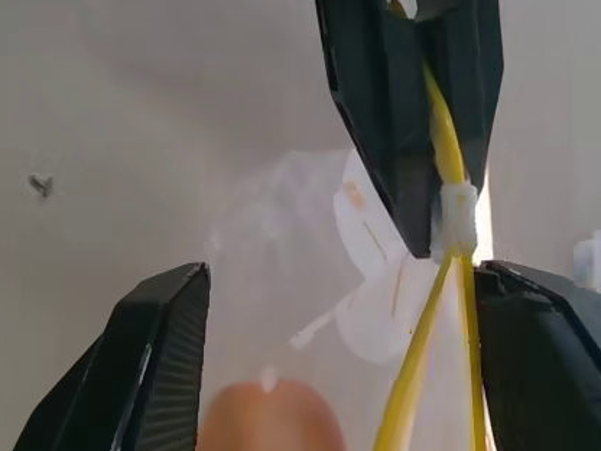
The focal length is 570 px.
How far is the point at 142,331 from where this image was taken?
72 mm

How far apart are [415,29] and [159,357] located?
0.085 m

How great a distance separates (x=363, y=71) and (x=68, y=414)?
0.275 feet

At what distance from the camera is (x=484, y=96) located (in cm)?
12.0

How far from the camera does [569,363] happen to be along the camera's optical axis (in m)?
0.067

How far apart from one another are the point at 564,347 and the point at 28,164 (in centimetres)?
18.5

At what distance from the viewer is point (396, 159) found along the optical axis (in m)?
0.119

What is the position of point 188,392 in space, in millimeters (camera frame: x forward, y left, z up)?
(83, 16, -24)

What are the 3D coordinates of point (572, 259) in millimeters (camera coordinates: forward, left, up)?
(506, -239, -30)

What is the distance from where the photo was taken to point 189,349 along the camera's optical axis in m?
0.085

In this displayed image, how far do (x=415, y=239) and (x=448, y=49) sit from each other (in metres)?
0.040

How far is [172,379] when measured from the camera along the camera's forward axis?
74mm

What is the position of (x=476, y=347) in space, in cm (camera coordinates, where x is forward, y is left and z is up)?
(9.4, -2.9, -2.0)

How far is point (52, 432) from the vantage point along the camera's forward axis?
0.063m

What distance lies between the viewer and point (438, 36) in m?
0.119

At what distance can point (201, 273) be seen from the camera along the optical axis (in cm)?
10.2
